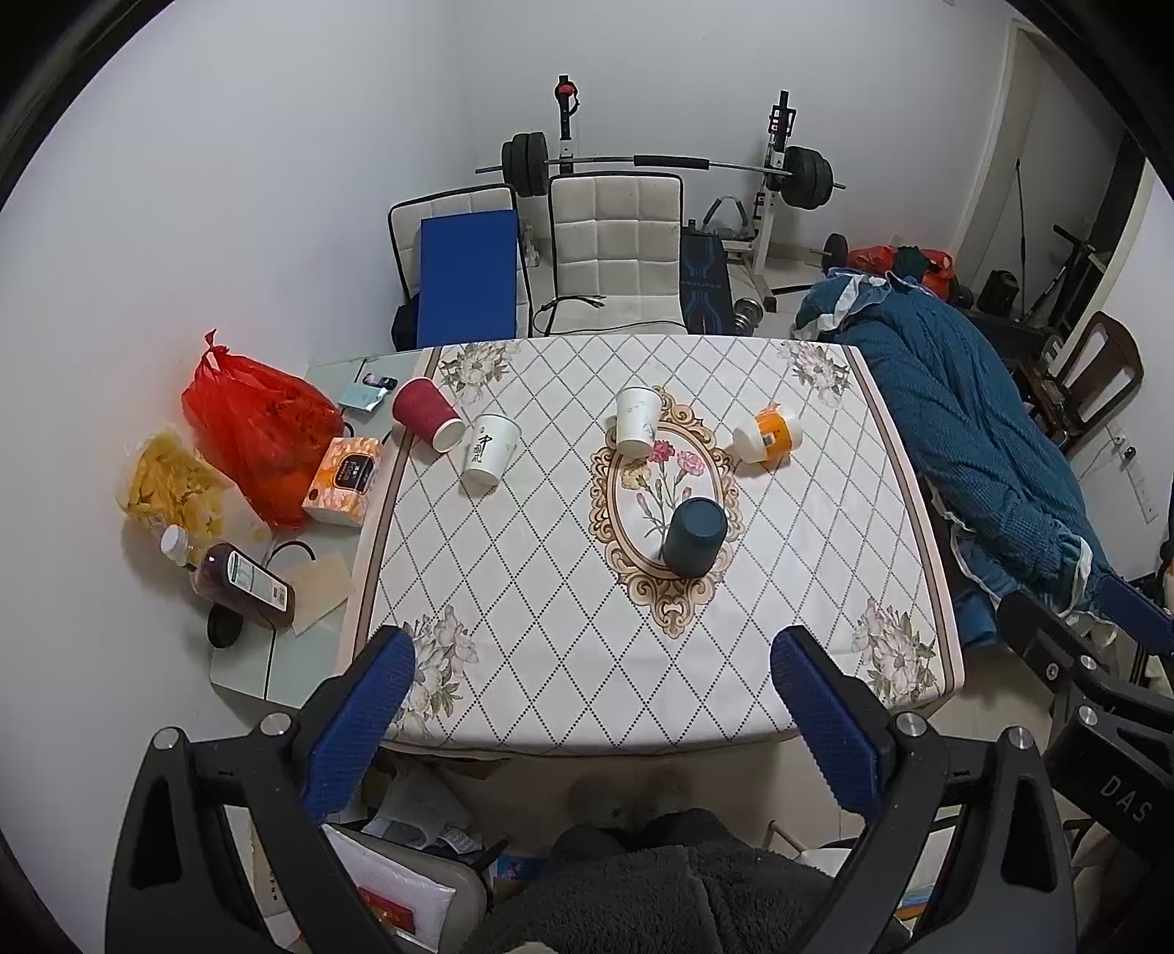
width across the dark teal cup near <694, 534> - 66 millimeters.
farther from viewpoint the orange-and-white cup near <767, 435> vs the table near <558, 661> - The orange-and-white cup.
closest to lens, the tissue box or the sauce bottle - The sauce bottle.
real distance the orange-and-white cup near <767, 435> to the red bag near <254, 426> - 767 millimeters.
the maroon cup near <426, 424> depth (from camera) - 647 millimeters.
